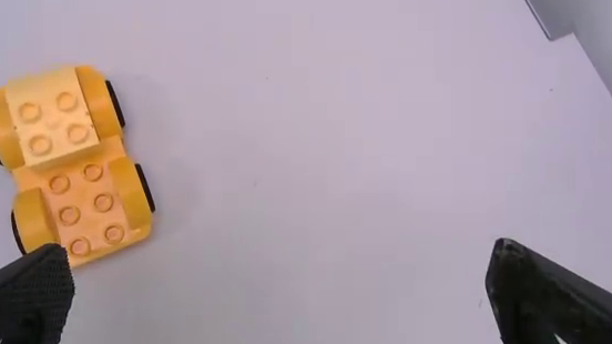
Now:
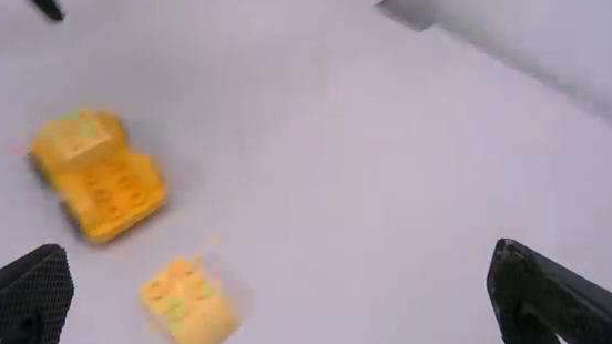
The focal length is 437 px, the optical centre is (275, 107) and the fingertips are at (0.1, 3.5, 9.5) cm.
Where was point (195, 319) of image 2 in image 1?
out of view
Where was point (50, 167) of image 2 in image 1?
[3, 158]
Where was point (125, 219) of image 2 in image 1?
[92, 257]
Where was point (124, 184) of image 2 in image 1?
[102, 206]
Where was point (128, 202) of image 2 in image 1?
[101, 235]
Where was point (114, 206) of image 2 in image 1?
[82, 238]
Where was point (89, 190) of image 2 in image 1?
[51, 204]
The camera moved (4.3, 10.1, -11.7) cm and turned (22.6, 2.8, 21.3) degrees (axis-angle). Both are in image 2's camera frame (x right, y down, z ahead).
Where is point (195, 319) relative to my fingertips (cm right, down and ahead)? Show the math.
Same point in image 1: out of view, so can't triangulate
Depth ~ 23.3 cm
Right of the camera = (x - centre x) * depth / focal length = (195 - 275) * 23.3 / 437 = -4.3 cm
Down from the camera = (y - centre y) * depth / focal length = (319 - 107) * 23.3 / 437 = 11.3 cm
From the fingertips = (right, down, depth) - fingertips = (-4.3, 11.3, 23.3) - (0.1, 3.5, 9.5) = (-4.4, 7.8, 13.8) cm
If I closed now, would that point be between the fingertips? no
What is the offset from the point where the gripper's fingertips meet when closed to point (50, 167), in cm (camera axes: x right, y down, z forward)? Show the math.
Same point in image 1: (3, 158)
Lens distortion: small
With the camera's turn undone = (3, 158) rotated by (-22.6, -2.8, -21.3) degrees = (-3, 485)
Disparity in y = 485 - 167 = 318 px
Pixels from centre = 485 - 107 = 378 px
Depth = (focal length * move down - pixels from centre * move ahead) / disparity = (437 * 10.1 - 378 * (-11.7)) / 318 = (4413.7 - (-4422.6)) / 318 = 8836.3 / 318 = 27.8 cm
Right of the camera ~ -14.5 cm
Down from the camera ~ 3.8 cm
From the fingertips = (right, down, depth) - fingertips = (-14.5, 3.8, 27.8) - (0.1, 3.5, 9.5) = (-14.6, 0.3, 18.3) cm
If I closed now, would that point be between the fingertips? no
